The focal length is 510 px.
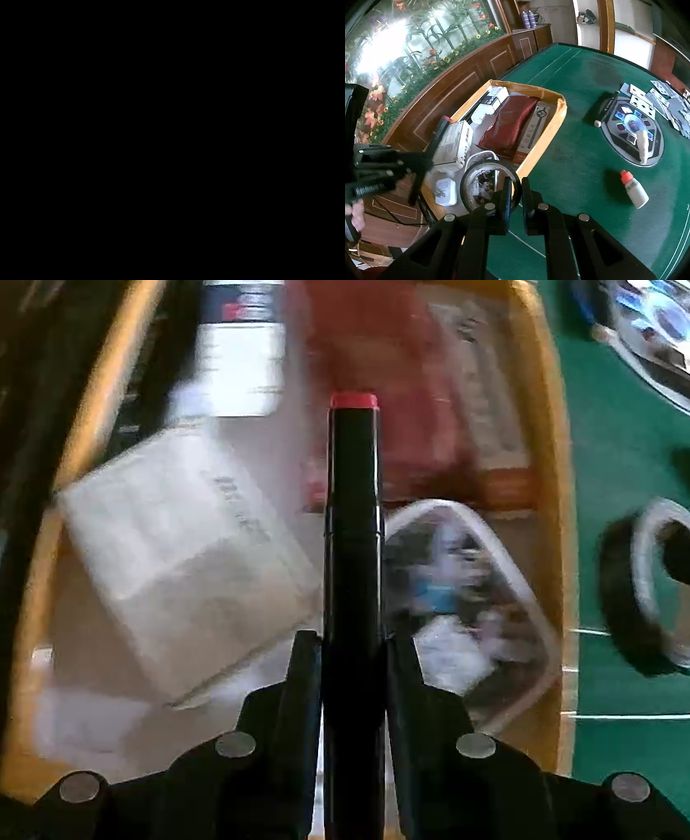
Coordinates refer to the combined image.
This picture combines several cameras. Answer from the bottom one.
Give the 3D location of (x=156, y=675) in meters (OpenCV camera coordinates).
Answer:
(-0.069, 0.043, 0.174)

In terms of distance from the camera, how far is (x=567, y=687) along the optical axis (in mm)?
194

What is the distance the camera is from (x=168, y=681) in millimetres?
174

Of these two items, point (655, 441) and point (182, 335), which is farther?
point (655, 441)

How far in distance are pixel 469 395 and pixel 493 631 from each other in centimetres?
12.5

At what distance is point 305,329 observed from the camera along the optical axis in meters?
0.251

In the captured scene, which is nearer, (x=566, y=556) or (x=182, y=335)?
(x=566, y=556)

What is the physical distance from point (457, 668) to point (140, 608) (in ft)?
0.415

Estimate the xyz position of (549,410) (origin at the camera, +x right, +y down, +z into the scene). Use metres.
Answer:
(0.102, -0.074, 0.233)

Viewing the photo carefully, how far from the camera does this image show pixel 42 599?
18.4 cm

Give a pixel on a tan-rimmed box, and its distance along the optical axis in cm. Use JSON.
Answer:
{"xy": [556, 451], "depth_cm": 22.3}

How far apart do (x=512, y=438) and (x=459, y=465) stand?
0.037 metres

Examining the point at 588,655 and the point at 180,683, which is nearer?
the point at 180,683

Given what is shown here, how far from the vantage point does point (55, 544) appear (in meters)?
0.190

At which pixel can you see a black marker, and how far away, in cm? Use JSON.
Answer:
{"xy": [354, 568], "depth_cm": 11.8}

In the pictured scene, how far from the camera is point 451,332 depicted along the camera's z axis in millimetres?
263

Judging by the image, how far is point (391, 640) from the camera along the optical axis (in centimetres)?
11.8

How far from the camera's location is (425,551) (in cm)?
20.9

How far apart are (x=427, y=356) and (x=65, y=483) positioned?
0.608ft
